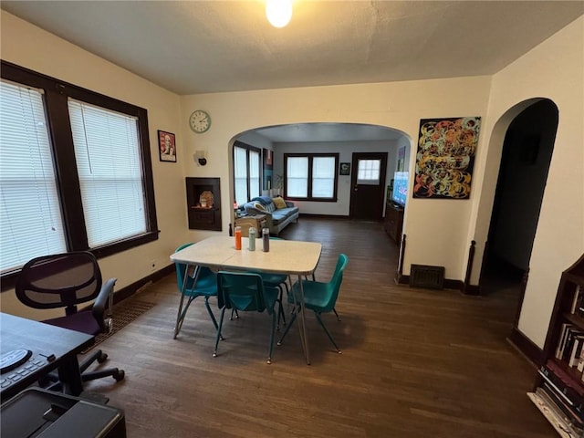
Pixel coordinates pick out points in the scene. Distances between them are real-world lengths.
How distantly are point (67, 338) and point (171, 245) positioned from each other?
8.49ft

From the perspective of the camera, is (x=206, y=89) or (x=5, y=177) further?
(x=206, y=89)

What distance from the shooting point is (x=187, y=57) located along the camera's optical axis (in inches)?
93.4

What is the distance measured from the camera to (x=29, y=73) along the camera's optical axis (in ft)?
6.28

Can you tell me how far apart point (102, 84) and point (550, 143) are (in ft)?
17.8

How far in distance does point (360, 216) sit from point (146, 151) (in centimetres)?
628

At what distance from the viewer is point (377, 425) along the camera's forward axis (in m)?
1.46

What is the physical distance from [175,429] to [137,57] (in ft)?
10.3

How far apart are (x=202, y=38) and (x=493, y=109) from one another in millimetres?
3054

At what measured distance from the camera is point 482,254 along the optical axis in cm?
296

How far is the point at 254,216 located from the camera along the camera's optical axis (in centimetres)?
516

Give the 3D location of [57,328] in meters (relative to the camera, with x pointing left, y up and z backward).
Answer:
(1.15, -0.54, -1.18)

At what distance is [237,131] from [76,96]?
1733 mm

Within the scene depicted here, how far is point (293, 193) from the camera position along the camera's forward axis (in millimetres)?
8359

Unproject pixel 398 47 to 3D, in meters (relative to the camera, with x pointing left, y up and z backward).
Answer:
(-0.95, 1.53, -2.16)

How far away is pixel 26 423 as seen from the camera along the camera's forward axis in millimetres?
760

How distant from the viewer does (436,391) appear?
1695 millimetres

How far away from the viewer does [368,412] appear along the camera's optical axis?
1.54 meters

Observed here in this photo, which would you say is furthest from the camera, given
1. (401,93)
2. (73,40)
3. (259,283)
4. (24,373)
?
(401,93)

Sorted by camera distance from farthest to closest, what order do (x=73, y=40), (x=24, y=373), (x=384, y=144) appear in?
1. (x=384, y=144)
2. (x=73, y=40)
3. (x=24, y=373)

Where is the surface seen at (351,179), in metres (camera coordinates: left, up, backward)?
(-1.90, 1.27, -7.71)

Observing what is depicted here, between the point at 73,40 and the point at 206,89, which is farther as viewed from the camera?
the point at 206,89

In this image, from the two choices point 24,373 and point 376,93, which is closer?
point 24,373
